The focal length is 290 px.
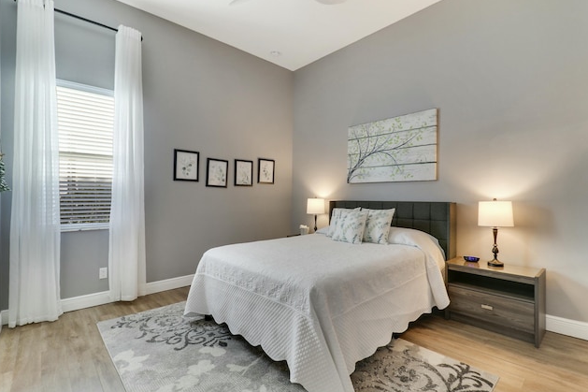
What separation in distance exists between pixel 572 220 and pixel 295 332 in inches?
102

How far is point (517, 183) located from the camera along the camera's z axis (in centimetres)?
274

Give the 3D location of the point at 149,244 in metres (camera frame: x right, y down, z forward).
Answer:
(-1.77, 0.60, 3.51)

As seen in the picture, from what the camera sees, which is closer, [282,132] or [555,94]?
[555,94]

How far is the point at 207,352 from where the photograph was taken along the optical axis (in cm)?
217

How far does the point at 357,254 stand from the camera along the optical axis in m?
2.51

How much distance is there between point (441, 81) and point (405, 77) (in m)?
0.47

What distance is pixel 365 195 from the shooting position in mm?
3965

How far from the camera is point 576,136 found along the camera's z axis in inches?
96.5

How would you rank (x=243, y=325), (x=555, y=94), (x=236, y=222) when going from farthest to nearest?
(x=236, y=222)
(x=555, y=94)
(x=243, y=325)

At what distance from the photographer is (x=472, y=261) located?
2.83 metres

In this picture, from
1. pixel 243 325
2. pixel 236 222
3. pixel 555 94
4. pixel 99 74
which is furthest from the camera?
pixel 236 222

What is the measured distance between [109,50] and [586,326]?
17.4 feet

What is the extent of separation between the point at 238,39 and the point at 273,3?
3.20 feet

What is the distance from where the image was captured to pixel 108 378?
187 cm

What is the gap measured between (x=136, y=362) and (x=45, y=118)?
2357 mm

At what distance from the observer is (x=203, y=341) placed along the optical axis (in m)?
2.33

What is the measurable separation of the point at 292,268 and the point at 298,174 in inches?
122

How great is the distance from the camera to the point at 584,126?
2.41 metres

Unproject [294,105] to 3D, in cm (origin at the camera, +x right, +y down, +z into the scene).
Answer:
(2, -160, 507)

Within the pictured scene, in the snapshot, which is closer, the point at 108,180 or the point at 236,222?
the point at 108,180

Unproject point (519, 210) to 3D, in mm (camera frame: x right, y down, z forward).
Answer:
(2152, 143, 2732)

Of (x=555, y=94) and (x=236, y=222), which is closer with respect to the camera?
(x=555, y=94)
